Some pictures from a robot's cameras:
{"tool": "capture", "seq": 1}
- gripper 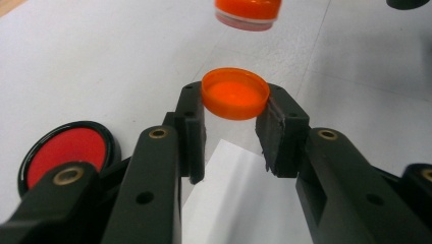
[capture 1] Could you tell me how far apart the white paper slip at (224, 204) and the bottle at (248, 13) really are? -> 11.3 cm
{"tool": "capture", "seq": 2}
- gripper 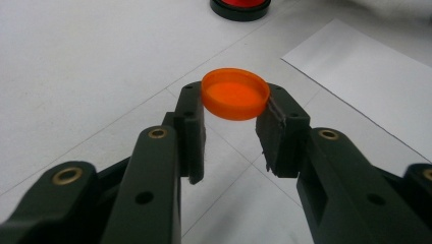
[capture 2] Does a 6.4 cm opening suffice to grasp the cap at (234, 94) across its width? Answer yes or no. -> yes
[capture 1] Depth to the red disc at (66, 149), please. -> 16.1 cm
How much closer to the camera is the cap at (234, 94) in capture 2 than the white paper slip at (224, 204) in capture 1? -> 3.5 cm
